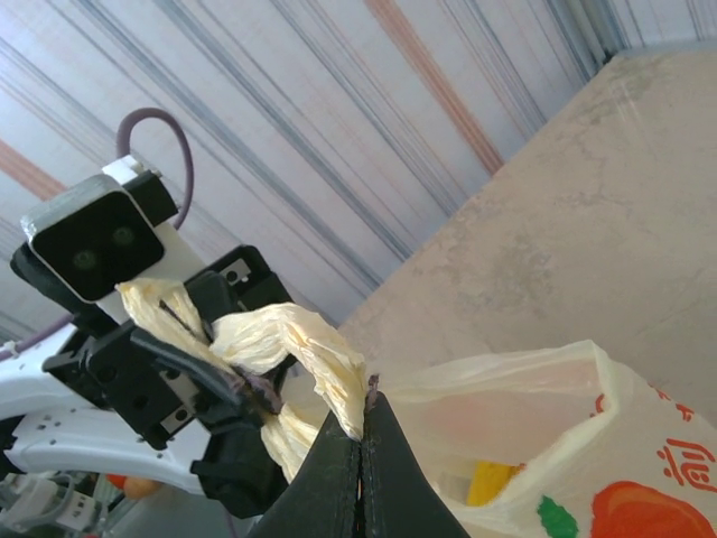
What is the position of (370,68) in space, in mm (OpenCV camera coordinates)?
(22, -301, 670)

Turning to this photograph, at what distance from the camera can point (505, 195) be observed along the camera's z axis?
0.650m

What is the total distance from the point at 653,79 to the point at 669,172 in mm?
205

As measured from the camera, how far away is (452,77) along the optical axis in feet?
2.326

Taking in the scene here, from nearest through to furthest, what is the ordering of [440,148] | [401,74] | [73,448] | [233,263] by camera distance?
1. [233,263]
2. [73,448]
3. [401,74]
4. [440,148]

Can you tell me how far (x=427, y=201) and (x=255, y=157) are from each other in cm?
30.1

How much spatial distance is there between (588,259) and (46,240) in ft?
1.569

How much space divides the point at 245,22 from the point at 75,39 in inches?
8.54

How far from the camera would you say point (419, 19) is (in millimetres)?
663

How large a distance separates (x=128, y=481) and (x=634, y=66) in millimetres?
1067

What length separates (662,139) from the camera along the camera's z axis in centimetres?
51.2

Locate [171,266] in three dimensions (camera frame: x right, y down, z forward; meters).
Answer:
(-0.093, 0.000, 0.222)

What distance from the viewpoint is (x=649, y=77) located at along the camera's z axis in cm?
60.5

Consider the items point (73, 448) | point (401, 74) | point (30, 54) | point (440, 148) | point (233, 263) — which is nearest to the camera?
point (233, 263)

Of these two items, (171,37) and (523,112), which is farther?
(523,112)

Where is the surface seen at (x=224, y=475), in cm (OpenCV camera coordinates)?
(-12.6, 20.1, 42.1)

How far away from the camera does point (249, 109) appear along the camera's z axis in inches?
25.40

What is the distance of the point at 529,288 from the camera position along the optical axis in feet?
1.649

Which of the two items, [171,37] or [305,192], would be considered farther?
[305,192]

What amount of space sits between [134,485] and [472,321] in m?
0.668

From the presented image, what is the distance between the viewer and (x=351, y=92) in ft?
2.218

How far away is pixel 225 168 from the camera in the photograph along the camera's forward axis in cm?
66.6

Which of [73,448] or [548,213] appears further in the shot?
[548,213]
